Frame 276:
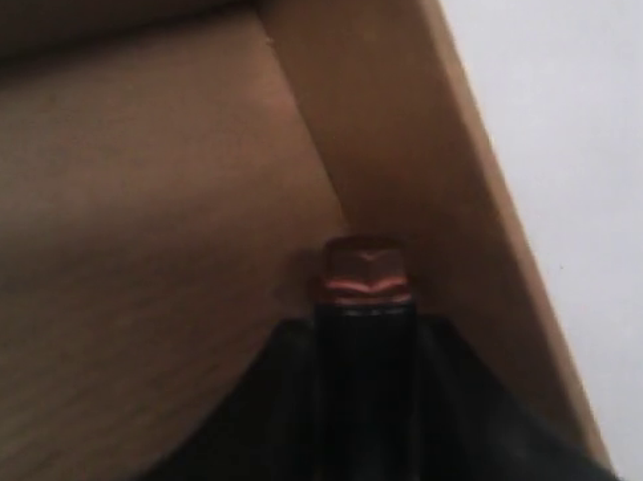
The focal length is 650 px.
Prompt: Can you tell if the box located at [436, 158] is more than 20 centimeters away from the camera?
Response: nope

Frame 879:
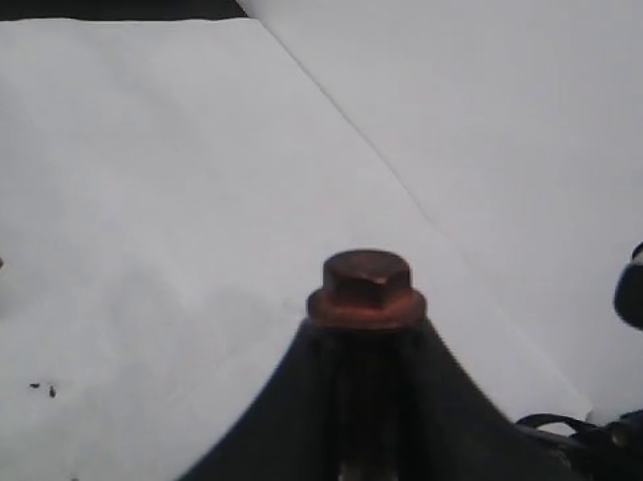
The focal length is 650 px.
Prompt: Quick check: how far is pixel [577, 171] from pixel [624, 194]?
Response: 4.8 centimeters

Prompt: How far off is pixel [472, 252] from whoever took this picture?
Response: 71.8 centimeters

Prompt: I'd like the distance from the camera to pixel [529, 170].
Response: 65.4 centimeters

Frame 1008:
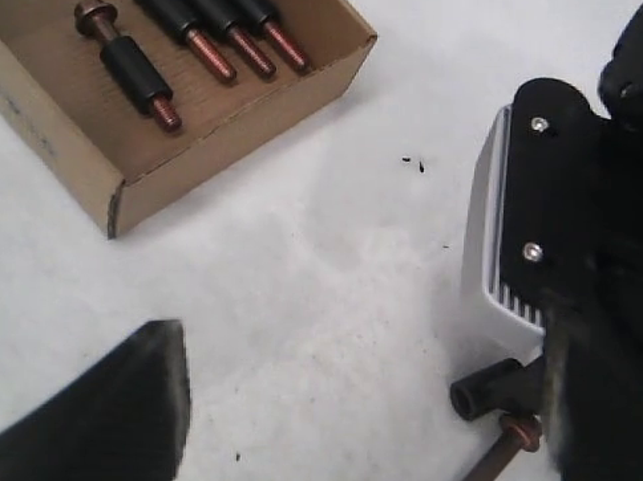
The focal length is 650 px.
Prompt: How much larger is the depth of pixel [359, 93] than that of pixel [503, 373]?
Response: 6.1 centimeters

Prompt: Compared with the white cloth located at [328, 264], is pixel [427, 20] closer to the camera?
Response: nope

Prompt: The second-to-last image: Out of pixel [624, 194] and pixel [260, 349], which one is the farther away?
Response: pixel [624, 194]

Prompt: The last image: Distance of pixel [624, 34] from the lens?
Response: 20.1 centimeters

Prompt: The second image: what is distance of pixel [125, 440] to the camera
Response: 37.2 centimeters

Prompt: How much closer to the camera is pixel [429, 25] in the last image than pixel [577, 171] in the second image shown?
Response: 23.2 centimeters

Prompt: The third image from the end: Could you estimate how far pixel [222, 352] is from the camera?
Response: 13.9 centimeters

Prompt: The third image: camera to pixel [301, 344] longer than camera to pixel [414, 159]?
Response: nope

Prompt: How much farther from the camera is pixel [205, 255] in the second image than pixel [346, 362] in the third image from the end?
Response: 38.3 centimeters

